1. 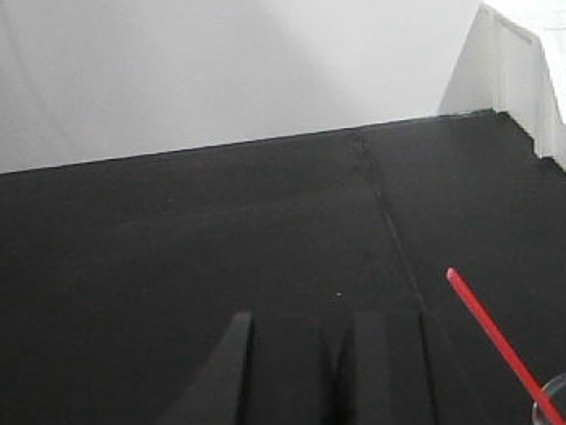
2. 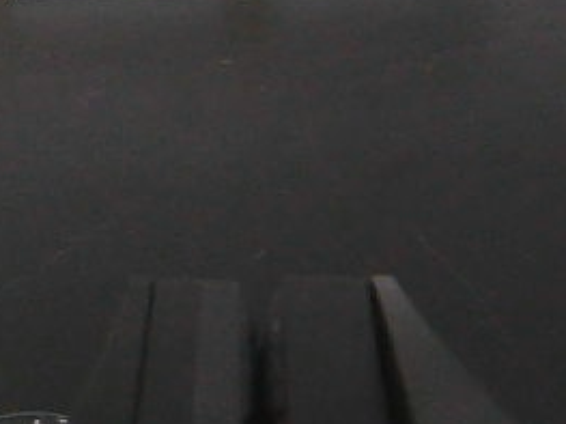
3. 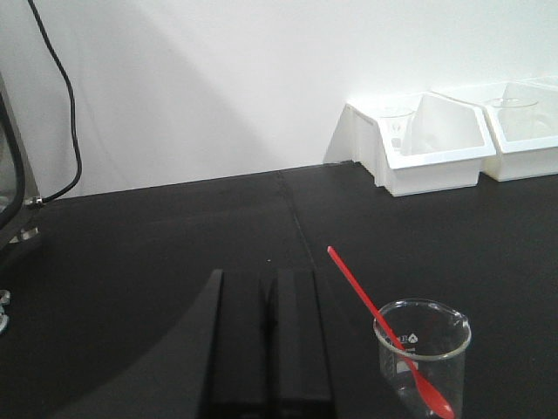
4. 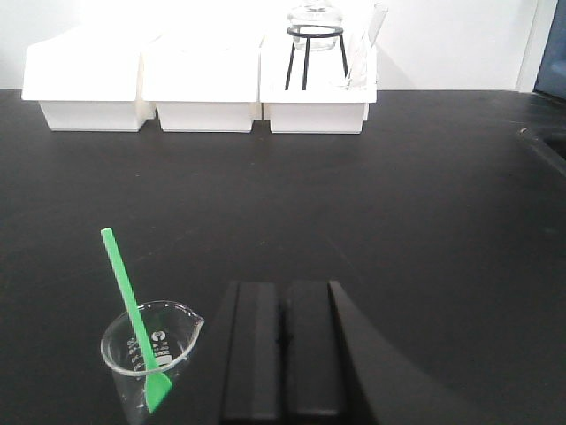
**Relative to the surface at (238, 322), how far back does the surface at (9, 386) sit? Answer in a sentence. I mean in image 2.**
The depth of the surface at (9, 386) exceeds that of the surface at (238, 322) by 0.260m.

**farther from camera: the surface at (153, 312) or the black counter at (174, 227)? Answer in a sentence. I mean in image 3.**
Between the surface at (153, 312) and the black counter at (174, 227), the greater distance from the camera belongs to the black counter at (174, 227).

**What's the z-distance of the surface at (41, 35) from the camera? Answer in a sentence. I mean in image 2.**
From where the picture was taken, the surface at (41, 35) is about 0.587m away.

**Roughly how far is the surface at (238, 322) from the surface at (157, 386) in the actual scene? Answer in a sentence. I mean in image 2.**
The distance separating the surface at (238, 322) and the surface at (157, 386) is roughly 0.012m.

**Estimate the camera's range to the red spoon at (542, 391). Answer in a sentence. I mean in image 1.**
In camera coordinates, the red spoon at (542, 391) has a depth of 0.298m.

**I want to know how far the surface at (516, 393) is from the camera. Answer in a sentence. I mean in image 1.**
From the lens, the surface at (516, 393) is about 0.410m away.

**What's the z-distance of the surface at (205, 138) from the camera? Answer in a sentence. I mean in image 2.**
The surface at (205, 138) has a depth from the camera of 0.484m.

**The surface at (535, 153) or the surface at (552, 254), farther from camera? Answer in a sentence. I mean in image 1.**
For the surface at (535, 153) versus the surface at (552, 254), the deeper object is the surface at (535, 153).

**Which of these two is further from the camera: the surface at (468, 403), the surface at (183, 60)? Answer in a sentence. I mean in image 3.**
Ranking the surface at (468, 403) and the surface at (183, 60) by depth, the farther comes out as the surface at (183, 60).

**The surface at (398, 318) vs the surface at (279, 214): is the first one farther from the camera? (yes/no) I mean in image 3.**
no

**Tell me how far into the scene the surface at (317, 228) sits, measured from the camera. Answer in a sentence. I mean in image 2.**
Along the camera's viewing axis, the surface at (317, 228) is 0.423m out.

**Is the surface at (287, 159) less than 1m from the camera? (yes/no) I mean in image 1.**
yes

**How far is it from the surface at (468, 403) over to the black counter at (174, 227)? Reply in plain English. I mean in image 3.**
Straight-line distance, the surface at (468, 403) to the black counter at (174, 227): 0.446m.

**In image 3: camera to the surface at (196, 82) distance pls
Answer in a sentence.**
Measured from the camera, the surface at (196, 82) is 0.770m away.

